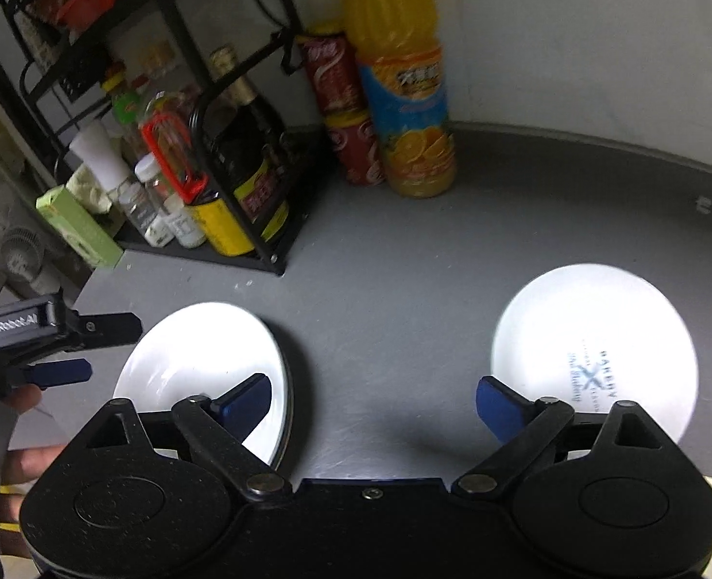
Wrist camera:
For pixel (512,104) versus pixel (410,387), the deeper object is pixel (512,104).
For pixel (455,362) versus pixel (345,487), the deeper object is pixel (455,362).
For pixel (238,354) versus pixel (194,50), the deeper object is pixel (238,354).
